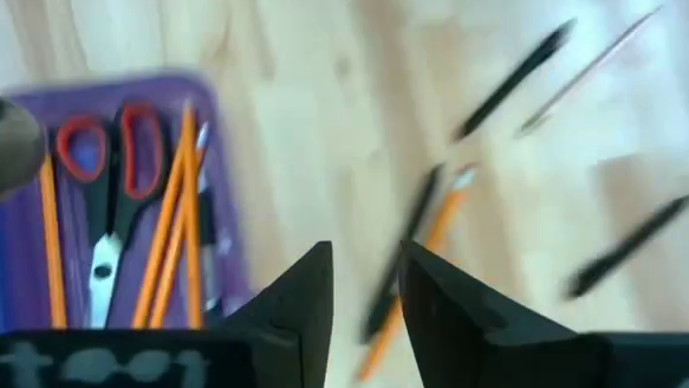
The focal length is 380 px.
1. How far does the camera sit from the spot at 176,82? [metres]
Its depth is about 0.275m.
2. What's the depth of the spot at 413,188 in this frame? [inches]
Estimated at 11.7in.
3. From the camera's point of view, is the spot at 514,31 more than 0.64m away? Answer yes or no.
No.
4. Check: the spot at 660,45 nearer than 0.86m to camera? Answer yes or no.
Yes.
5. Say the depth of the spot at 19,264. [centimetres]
Roughly 23.4cm.
